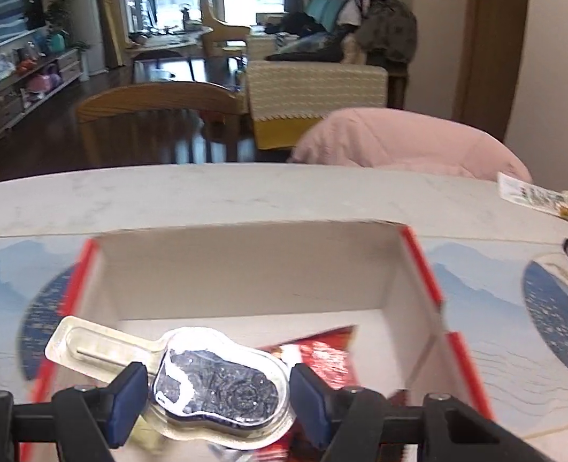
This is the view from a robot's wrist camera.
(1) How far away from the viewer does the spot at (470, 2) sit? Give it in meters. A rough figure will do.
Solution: 1.69 m
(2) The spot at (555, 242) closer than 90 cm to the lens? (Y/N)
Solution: Y
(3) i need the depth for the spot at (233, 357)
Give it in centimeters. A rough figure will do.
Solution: 14 cm
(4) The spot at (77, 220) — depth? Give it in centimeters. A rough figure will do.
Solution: 52 cm
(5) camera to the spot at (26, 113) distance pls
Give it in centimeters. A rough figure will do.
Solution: 284 cm
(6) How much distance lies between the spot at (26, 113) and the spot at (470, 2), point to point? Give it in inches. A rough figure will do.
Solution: 133 in
